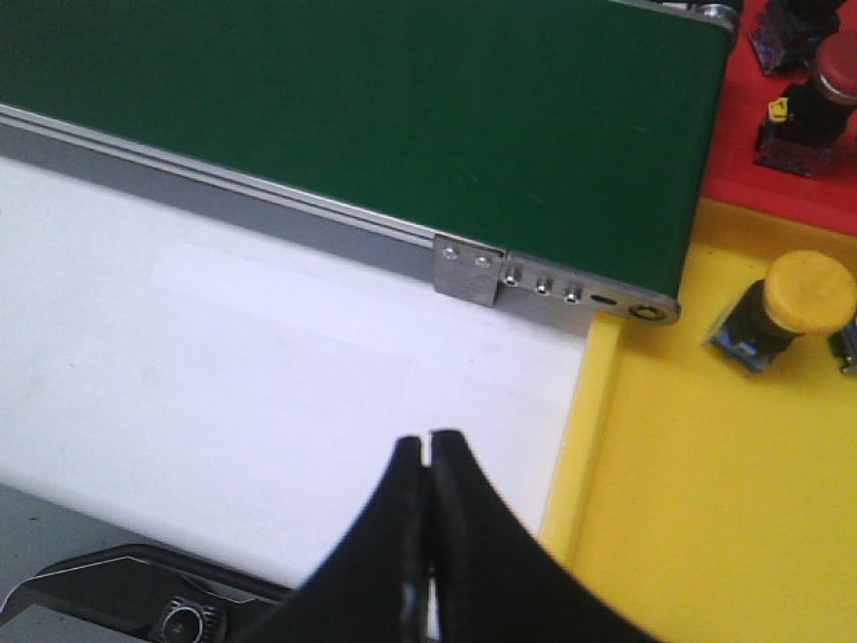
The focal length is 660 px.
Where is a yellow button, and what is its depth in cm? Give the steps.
Location: (810, 291)
Opposite edges: (810, 251), (810, 332)
Size in the image = 332 - 251 = 81 px
Physical size: about 3.6 cm
Distance = focal length * physical size / size in the image = 660 * 3.6 / 81 = 29.3 cm
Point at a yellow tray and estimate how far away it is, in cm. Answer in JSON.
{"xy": [703, 501], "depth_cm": 32.4}
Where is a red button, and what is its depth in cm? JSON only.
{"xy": [837, 52], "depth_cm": 32.1}
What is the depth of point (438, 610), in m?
0.099
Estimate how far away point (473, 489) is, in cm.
9.2
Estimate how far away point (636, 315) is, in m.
0.305
